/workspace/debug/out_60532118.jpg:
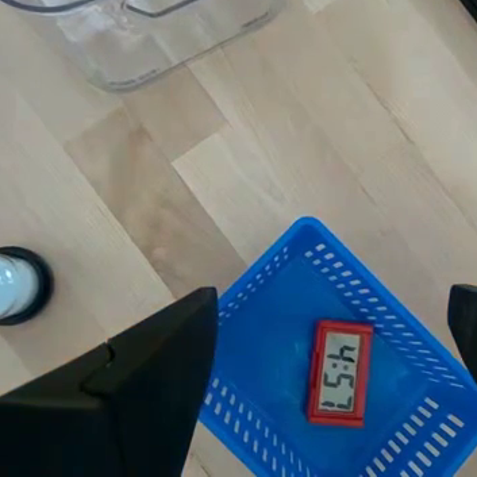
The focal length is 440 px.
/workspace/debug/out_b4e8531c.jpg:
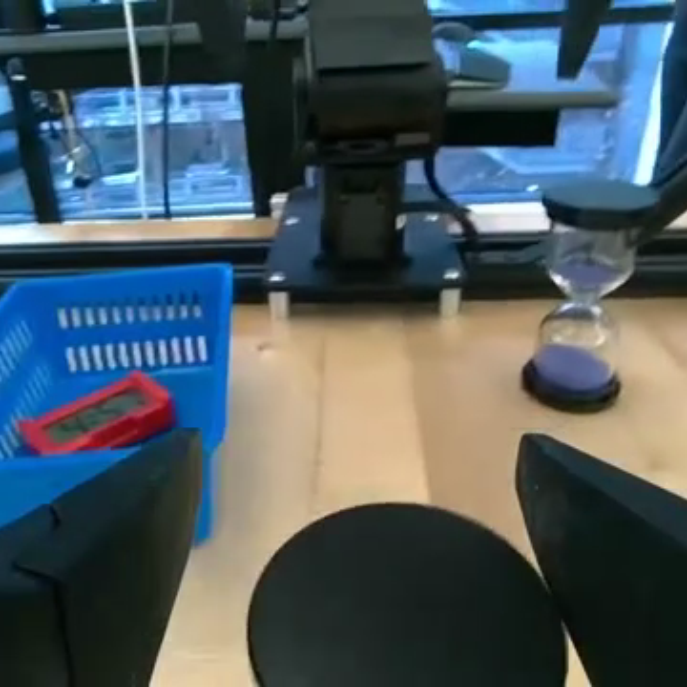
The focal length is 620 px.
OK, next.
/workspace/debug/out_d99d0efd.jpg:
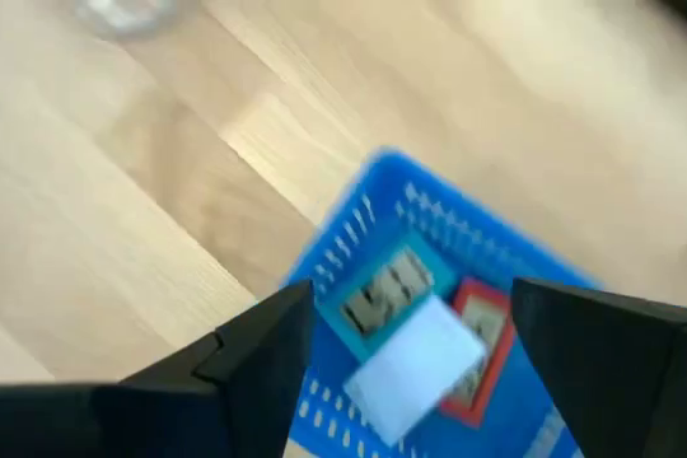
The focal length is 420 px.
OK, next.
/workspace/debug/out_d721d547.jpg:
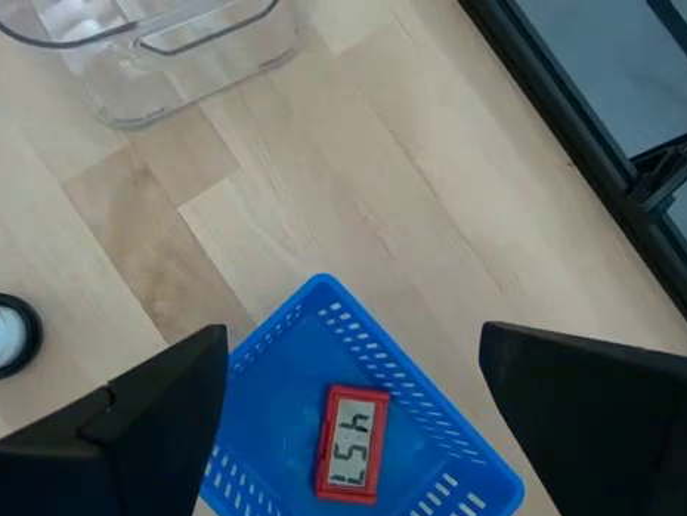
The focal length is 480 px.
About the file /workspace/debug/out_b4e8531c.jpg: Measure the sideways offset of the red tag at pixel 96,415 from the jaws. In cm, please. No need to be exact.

10 to the left

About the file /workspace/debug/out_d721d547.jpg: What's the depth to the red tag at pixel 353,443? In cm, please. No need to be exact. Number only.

27

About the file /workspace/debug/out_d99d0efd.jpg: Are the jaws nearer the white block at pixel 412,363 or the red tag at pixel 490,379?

white block

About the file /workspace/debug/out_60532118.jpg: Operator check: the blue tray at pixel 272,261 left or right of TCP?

left

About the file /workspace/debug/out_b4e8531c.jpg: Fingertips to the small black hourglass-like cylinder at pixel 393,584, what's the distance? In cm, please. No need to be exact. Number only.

2

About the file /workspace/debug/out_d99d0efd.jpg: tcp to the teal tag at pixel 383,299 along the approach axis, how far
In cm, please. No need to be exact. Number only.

8

